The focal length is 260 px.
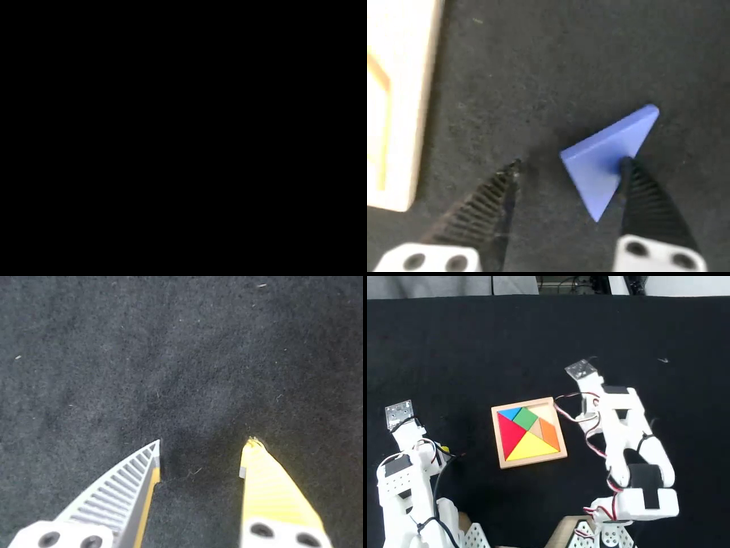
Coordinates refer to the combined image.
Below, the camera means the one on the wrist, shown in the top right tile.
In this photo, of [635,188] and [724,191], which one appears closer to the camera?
[635,188]

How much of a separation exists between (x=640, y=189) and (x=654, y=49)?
0.056 m

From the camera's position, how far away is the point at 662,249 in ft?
0.248

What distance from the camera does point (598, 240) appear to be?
14.6 cm

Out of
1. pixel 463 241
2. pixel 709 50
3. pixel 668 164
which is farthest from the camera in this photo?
pixel 668 164

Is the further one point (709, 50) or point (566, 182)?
point (566, 182)

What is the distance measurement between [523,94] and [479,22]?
0.032 m

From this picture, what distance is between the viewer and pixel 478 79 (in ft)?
0.356

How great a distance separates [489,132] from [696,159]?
0.099 meters

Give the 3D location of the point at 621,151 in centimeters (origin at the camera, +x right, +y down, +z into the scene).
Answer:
(3.5, 0.9, 11.9)

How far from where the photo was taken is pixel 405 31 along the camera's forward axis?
3.89 inches

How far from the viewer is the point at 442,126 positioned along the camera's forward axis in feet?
0.386

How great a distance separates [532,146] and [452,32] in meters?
0.058

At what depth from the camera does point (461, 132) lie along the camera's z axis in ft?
0.390

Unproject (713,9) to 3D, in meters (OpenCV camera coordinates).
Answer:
(0.064, -0.047, 0.097)

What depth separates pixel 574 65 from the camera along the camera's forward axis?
0.106 metres

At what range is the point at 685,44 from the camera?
103 mm
